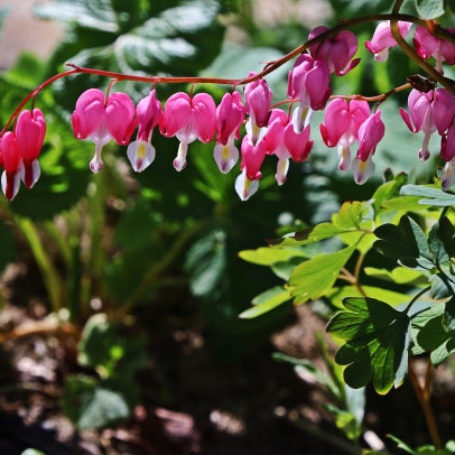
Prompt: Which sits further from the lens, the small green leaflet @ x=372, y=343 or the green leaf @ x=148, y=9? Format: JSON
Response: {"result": "green leaf"}

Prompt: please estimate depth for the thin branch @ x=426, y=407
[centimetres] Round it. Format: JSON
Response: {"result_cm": 74}

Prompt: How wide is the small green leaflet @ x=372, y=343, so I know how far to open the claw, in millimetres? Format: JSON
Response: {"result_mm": 47}

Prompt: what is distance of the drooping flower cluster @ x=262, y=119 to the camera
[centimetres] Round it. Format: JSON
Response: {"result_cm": 64}

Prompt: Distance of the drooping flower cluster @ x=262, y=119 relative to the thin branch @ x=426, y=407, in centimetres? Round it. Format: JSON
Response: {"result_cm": 20}

